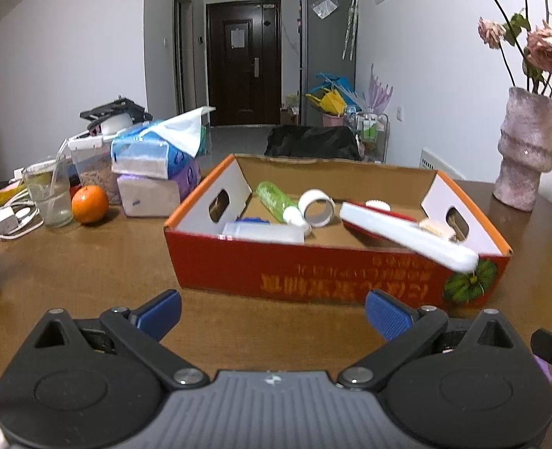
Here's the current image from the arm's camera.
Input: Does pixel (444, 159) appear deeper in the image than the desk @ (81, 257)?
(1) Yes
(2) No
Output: (1)
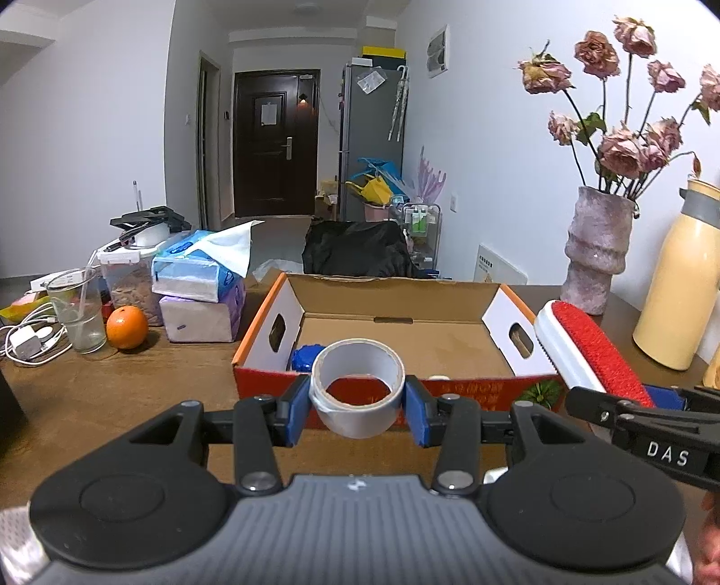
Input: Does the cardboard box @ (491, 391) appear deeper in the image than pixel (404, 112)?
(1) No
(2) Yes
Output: (1)
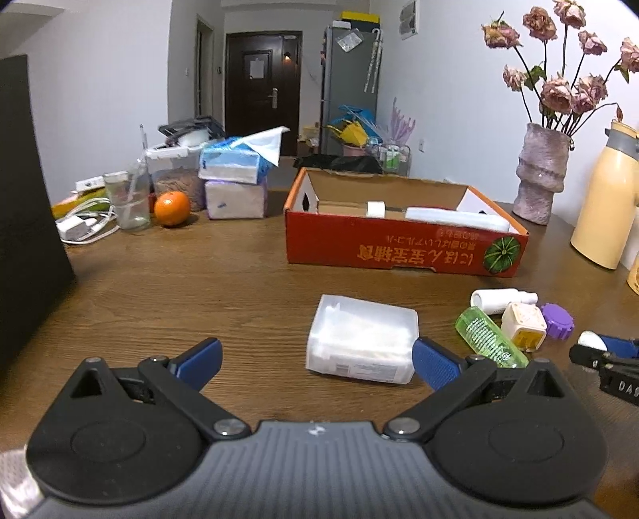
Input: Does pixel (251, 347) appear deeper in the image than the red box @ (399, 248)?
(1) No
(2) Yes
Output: (1)
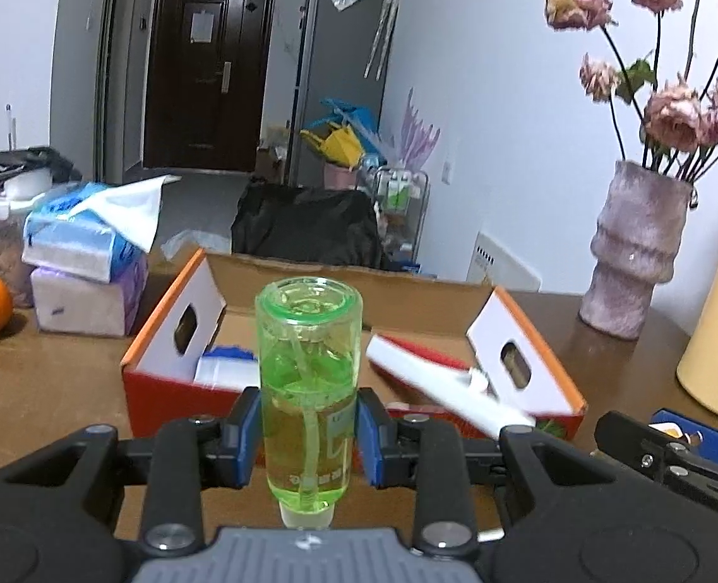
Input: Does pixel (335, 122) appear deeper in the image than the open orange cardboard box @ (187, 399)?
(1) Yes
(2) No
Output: (1)
